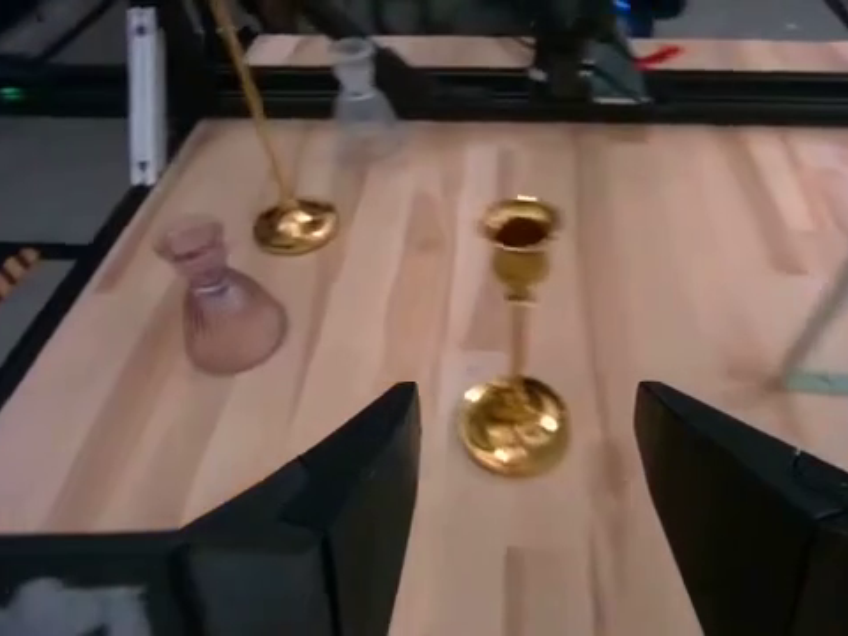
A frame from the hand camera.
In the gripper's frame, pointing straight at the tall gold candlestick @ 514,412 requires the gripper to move down.
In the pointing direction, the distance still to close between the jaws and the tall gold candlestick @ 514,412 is 8.1 inches.
